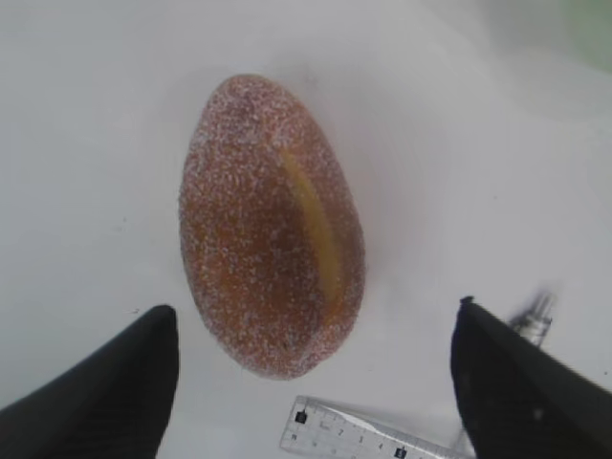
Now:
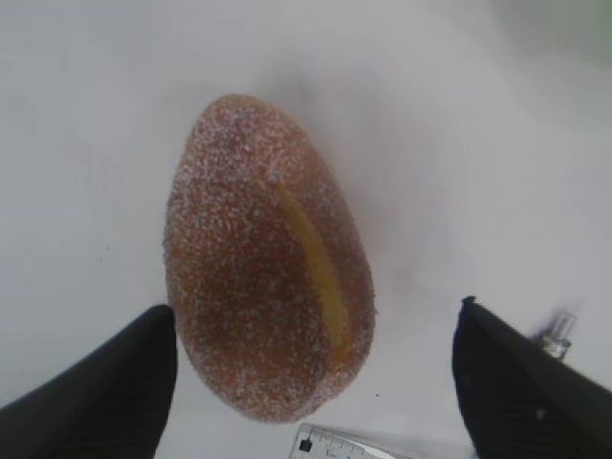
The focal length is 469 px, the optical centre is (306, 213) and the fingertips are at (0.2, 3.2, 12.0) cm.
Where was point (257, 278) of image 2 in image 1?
[261, 227]
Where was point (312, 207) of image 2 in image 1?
[311, 167]
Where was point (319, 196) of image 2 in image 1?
[318, 159]
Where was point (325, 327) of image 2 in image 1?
[321, 281]
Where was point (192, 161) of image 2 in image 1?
[207, 126]
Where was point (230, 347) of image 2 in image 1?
[235, 291]
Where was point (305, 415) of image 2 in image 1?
[300, 372]
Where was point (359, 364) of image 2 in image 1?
[350, 319]
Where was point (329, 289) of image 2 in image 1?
[324, 242]
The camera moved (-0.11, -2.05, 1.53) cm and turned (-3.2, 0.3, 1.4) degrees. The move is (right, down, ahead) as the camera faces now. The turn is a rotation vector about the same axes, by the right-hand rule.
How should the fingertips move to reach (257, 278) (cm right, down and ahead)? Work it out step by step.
Same point in image 1: (261, 227)
Lens distortion: small
With the camera's turn undone = (261, 227) rotated by (3.2, -0.3, -1.4) degrees = (259, 202)
Shift in y = 202 - 278 = -76 px
Pixels from centre = 202 - 213 = -11 px
Depth = (focal length * move down - pixels from centre * move ahead) / shift = (469 * (-2.05) - (-11) * 1.53) / (-76) = (-961.45 - (-16.83)) / (-76) = -944.62 / (-76) = 12.4 cm
Right of the camera = (x - centre x) * depth / focal length = (257 - 306) * 12.4 / 469 = -1.3 cm
Down from the camera = (y - centre y) * depth / focal length = (278 - 213) * 12.4 / 469 = 1.7 cm
From the fingertips = (right, down, depth) - fingertips = (-1.3, 1.7, 12.4) - (0.2, 3.2, 12.0) = (-1.5, -1.5, 0.4) cm
If I closed now, would that point be between the fingertips? maybe
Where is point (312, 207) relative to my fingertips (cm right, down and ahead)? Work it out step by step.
Same point in image 1: (311, 167)
Lens distortion: small
With the camera's turn undone = (311, 167) rotated by (3.2, -0.3, -1.4) degrees = (307, 140)
Shift in y = 140 - 207 = -67 px
Pixels from centre = 140 - 213 = -73 px
Depth = (focal length * move down - pixels from centre * move ahead) / shift = (469 * (-2.05) - (-73) * 1.53) / (-67) = (-961.45 - (-111.69)) / (-67) = -849.76 / (-67) = 12.7 cm
Right of the camera = (x - centre x) * depth / focal length = (312 - 306) * 12.7 / 469 = 0.2 cm
Down from the camera = (y - centre y) * depth / focal length = (207 - 213) * 12.7 / 469 = -0.2 cm
From the fingertips = (right, down, depth) - fingertips = (0.2, -0.2, 12.7) - (0.2, 3.2, 12.0) = (0.0, -3.4, 0.7) cm
If I closed now, would that point be between the fingertips? no
